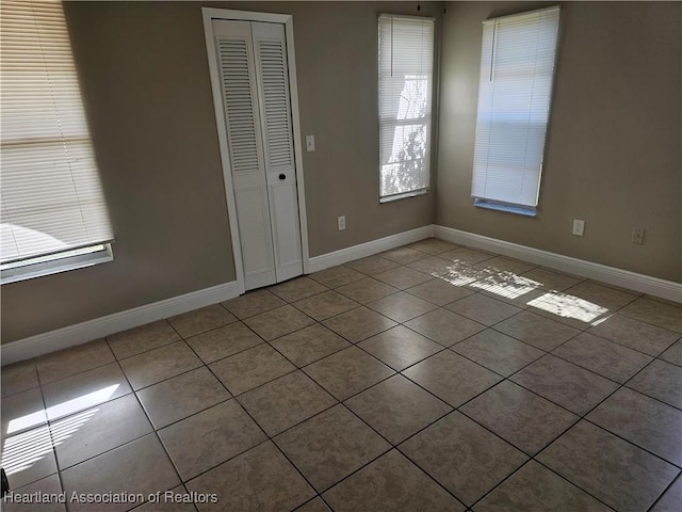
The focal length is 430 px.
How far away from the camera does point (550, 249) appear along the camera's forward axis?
3.69m

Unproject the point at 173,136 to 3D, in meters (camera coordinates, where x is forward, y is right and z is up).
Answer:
(2.84, -1.11, 0.79)

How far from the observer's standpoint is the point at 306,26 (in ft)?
10.6

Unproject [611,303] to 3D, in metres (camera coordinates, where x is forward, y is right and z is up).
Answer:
(3.06, 1.93, -0.34)

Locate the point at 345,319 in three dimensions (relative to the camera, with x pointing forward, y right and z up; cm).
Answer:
(300, 3, -44)

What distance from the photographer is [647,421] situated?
6.40 feet

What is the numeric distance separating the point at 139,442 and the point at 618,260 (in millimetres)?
3424

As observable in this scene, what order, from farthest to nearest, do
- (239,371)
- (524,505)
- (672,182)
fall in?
(672,182) → (239,371) → (524,505)

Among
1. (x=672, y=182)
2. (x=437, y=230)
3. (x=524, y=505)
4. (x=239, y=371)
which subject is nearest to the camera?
(x=524, y=505)

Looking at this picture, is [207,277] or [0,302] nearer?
[0,302]

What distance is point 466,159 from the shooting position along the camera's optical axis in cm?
412

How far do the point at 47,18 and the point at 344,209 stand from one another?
242 cm

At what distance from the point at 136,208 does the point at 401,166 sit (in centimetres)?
241

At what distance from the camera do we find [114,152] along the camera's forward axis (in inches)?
104

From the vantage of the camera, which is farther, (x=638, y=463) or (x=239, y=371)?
(x=239, y=371)

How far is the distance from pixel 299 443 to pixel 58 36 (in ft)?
8.21

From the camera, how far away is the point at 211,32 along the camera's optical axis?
9.26 feet

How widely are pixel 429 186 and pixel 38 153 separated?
3.33m

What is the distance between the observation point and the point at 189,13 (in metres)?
2.73

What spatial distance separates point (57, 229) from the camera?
101 inches

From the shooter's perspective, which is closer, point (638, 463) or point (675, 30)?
point (638, 463)

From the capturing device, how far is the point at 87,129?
8.33 feet

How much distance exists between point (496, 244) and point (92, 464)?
354 cm
